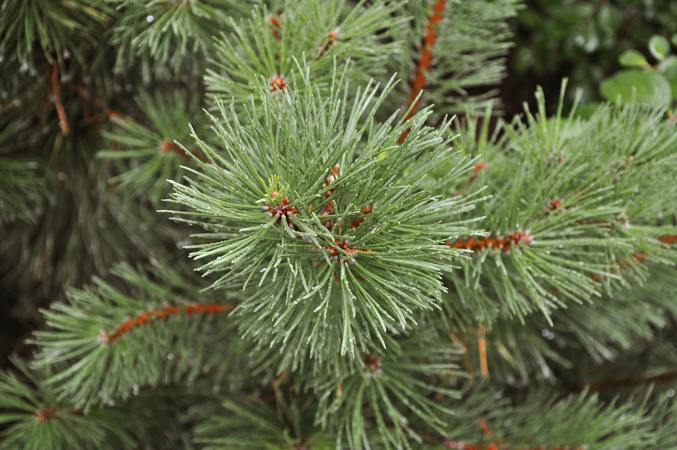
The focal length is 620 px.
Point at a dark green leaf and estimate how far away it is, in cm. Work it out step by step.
Position in the image: (639, 82)
Endpoints: (601, 85), (671, 89)
Size in pixels = √((671 - 601)² + (89 - 85)²) = 70 px
Actual size ≈ 6.0 cm
Depth = focal length × actual size / size in pixels = 620 × 6.0 / 70 = 53.1 cm
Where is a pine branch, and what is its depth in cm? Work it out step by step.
Position in the image: (323, 217)
Endpoints: (196, 138), (442, 287)
Size in pixels = √((442 - 196)² + (287 - 138)²) = 288 px
Actual size ≈ 16.1 cm
Depth = focal length × actual size / size in pixels = 620 × 16.1 / 288 = 34.7 cm
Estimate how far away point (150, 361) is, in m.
0.475
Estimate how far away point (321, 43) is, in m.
0.418
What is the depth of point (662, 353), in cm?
59.8
